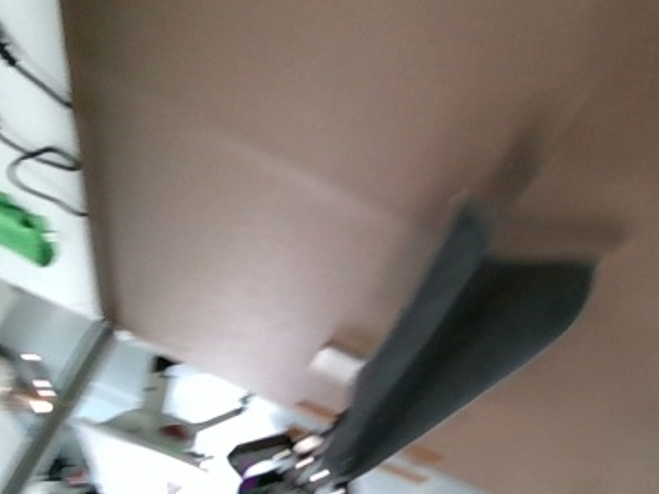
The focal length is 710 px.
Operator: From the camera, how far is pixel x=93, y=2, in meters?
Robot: 0.668 m
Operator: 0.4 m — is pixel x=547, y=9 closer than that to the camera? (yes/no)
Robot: no
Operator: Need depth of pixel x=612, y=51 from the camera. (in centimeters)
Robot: 49.9 cm
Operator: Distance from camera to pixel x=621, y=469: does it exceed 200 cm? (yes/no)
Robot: no
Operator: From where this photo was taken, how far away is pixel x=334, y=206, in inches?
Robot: 30.8 in
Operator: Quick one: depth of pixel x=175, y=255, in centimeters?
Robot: 102.7 cm
